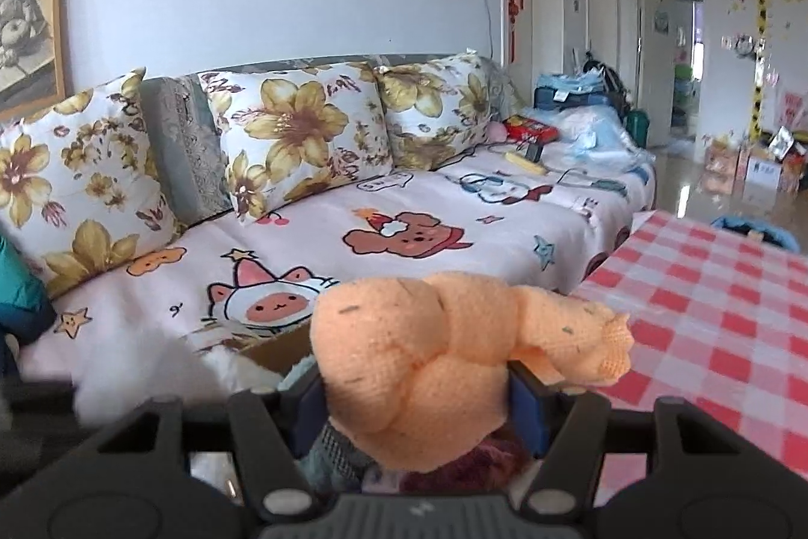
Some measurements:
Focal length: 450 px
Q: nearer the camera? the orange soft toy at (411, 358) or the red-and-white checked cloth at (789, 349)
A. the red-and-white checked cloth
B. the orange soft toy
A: B
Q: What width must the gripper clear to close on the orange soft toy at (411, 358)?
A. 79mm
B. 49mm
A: B
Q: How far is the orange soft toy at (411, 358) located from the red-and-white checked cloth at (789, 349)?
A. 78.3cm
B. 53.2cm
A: B
